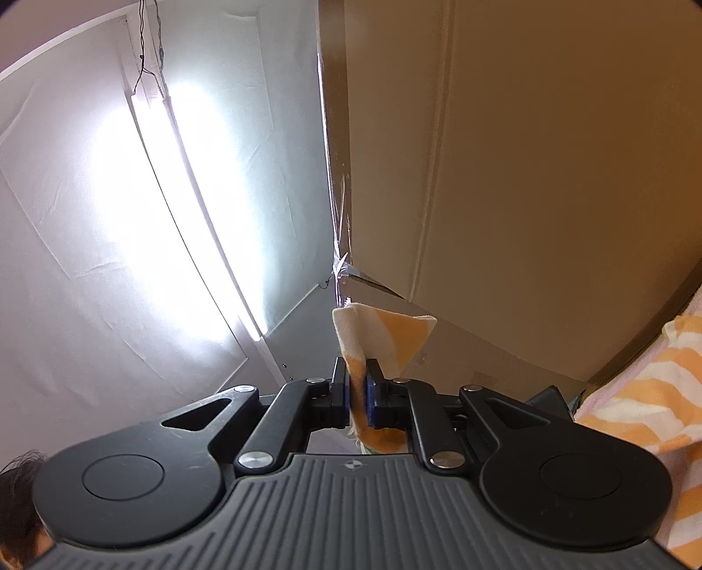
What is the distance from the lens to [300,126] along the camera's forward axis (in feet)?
4.149

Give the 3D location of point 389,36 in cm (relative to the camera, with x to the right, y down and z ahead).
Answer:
(3.8, -27.2, 27.7)

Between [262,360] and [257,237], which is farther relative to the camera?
[262,360]

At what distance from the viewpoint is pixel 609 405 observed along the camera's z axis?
33.8 centimetres

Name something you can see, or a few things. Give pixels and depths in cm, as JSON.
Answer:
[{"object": "strip light", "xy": [193, 206], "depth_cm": 87.7}]

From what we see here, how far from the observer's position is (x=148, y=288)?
3.140ft

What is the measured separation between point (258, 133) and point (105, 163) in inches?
23.26

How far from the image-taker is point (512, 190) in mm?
329

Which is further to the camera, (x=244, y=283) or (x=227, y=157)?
(x=244, y=283)

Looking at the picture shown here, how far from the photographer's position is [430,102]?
1.022 feet

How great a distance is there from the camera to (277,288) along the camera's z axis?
1619 mm

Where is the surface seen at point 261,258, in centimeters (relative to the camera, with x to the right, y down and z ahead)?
(-41.8, -12.3, 141.9)

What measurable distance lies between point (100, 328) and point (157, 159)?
1.845 ft

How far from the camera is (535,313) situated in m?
0.431

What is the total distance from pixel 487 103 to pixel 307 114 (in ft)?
3.871

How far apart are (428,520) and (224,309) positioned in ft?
4.589

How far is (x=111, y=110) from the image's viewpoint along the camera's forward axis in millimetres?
596

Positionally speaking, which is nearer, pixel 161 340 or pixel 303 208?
pixel 161 340
